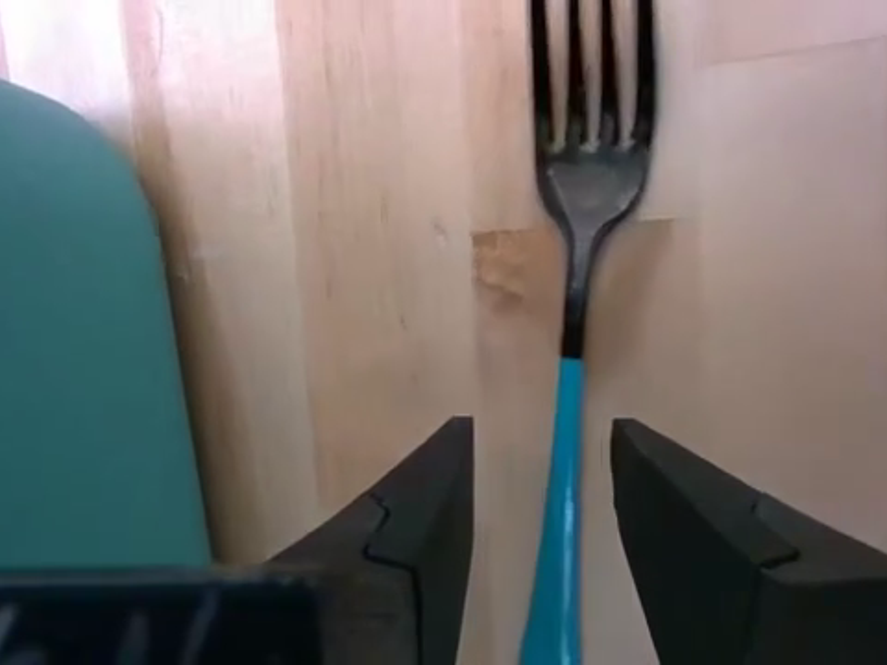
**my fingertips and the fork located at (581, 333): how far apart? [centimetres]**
The fork located at (581, 333) is 2.2 cm away.

